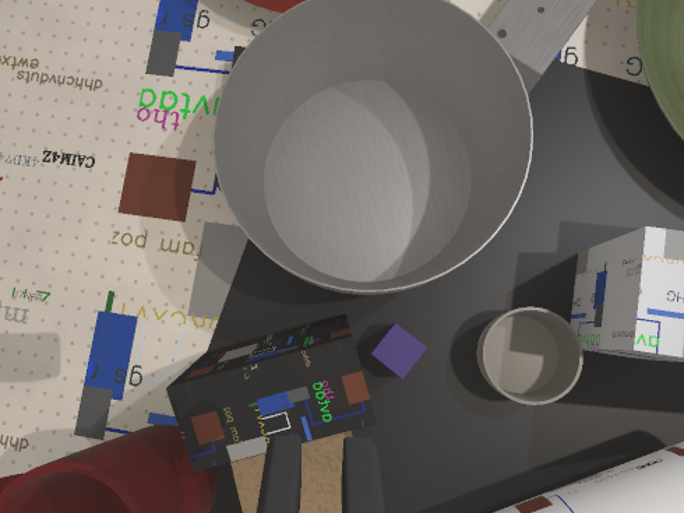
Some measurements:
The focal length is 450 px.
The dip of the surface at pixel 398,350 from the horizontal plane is 0 degrees.
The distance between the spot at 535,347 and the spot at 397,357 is 9.4 cm.
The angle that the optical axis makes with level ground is 79 degrees.
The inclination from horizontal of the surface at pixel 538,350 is 0 degrees.
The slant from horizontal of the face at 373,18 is 84 degrees.
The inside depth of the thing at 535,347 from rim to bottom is 2.2 cm.
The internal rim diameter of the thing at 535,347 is 5.4 cm.
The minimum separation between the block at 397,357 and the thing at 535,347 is 3.3 cm.
